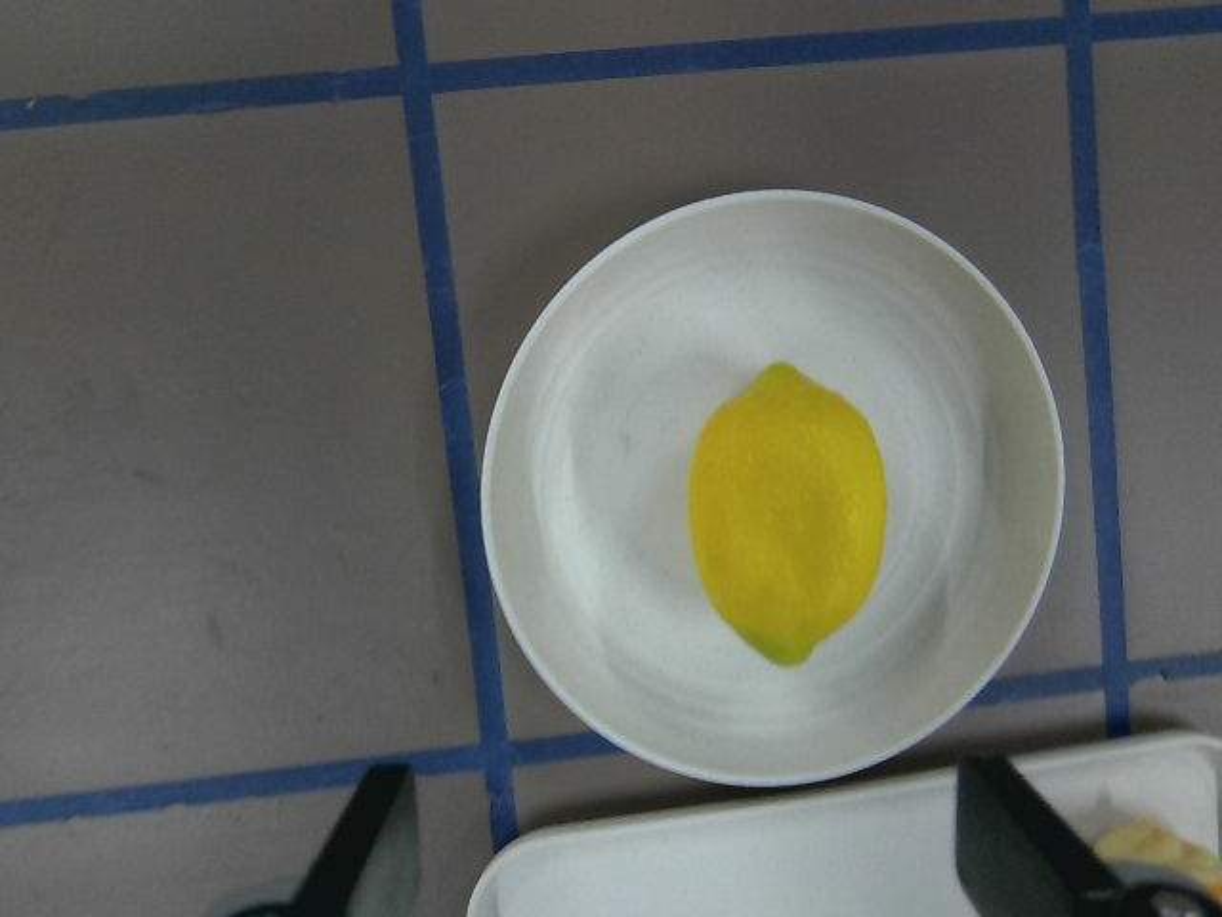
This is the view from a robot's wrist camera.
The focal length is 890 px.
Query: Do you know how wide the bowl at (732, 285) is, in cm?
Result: 20 centimetres
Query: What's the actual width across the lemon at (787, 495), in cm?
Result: 7 centimetres
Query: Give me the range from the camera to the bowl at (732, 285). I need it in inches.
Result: 12 inches
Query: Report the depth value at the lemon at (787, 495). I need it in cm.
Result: 26 centimetres
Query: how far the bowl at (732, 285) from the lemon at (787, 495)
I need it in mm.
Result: 86 millimetres
